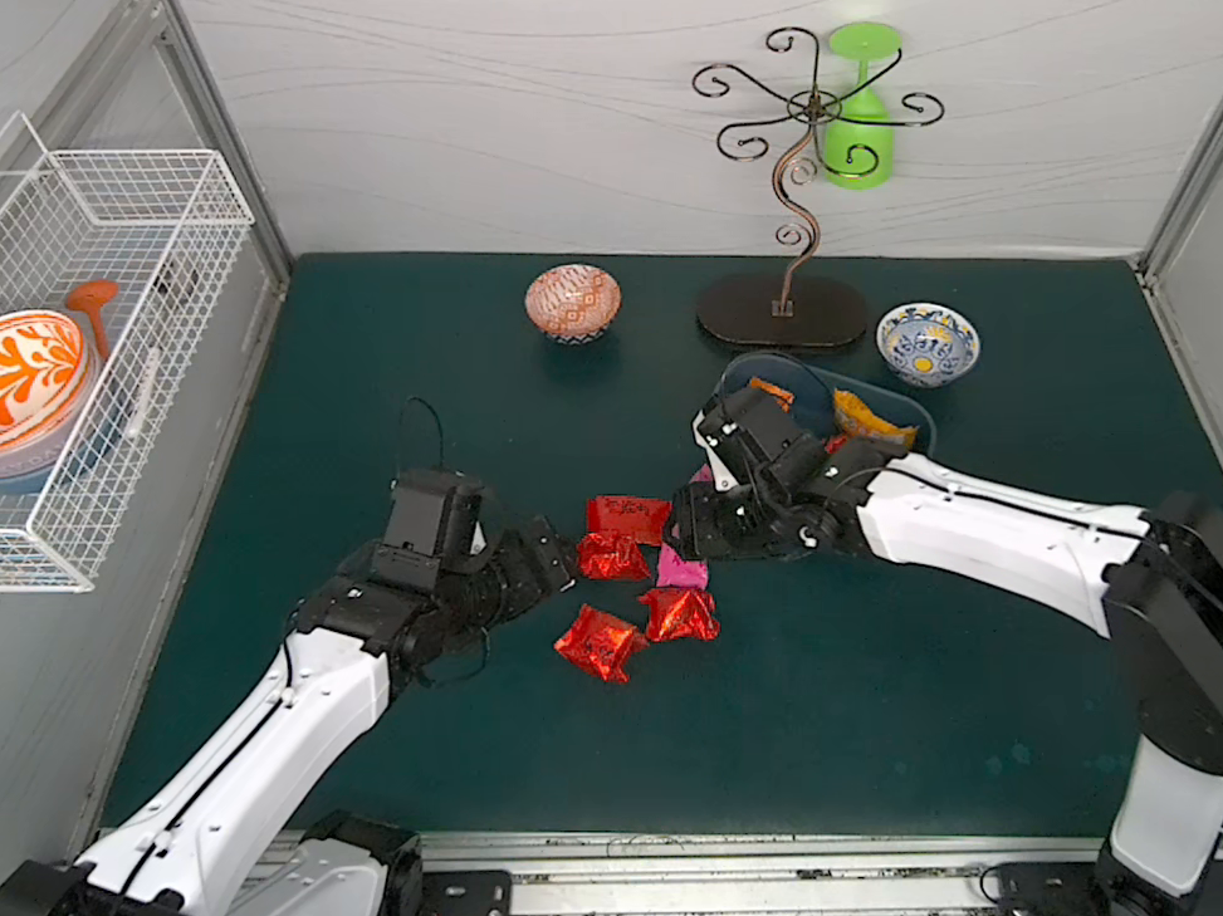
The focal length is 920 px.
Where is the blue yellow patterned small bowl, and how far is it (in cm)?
(935, 344), 113.5 cm
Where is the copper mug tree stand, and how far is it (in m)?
(781, 310), 1.171 m
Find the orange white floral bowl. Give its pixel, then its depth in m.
(0, 398), 0.653 m
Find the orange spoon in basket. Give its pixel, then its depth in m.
(96, 294), 0.760 m
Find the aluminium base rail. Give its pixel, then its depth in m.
(756, 901), 0.764 m
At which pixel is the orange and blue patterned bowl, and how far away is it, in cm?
(572, 302), 117.7 cm
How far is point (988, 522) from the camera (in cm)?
56.4
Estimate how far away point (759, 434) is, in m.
0.696
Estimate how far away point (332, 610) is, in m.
0.595
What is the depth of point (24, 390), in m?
0.659
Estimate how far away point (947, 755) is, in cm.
85.0
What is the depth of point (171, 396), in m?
0.694
